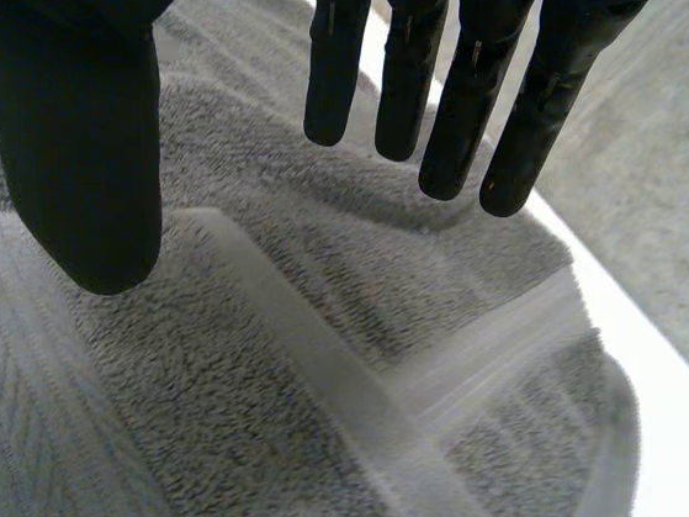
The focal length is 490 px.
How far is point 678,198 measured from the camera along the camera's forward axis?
1.647 feet

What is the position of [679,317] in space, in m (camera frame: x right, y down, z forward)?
(0.342, 0.060, 0.500)

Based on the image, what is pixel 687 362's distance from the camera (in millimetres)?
496

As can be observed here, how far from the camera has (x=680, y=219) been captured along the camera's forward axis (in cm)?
50.0

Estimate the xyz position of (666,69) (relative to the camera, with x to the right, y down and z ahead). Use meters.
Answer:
(0.337, -0.197, 0.510)

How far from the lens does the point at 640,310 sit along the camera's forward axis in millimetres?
522

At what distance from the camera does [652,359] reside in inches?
18.51

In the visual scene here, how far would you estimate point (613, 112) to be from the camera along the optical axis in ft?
1.78

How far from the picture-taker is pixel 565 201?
0.58m

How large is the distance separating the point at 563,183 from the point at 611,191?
5.4cm

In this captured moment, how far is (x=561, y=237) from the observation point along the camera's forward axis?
1.800ft

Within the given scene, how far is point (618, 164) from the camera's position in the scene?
0.54 metres

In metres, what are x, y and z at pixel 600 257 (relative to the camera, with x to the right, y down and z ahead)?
(0.287, -0.001, 0.549)

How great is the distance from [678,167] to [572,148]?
109 mm
